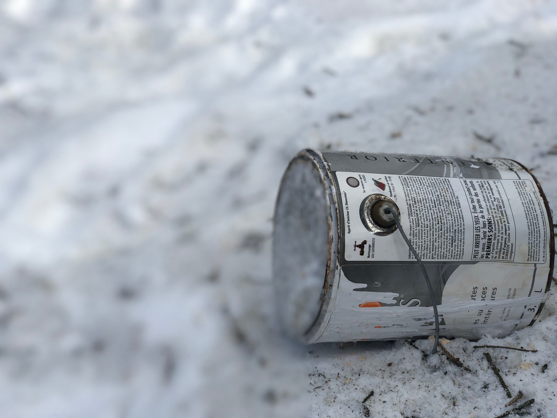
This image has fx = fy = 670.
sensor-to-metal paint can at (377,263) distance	553 mm
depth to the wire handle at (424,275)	553 mm
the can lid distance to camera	605 mm
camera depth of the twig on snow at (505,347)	595 mm
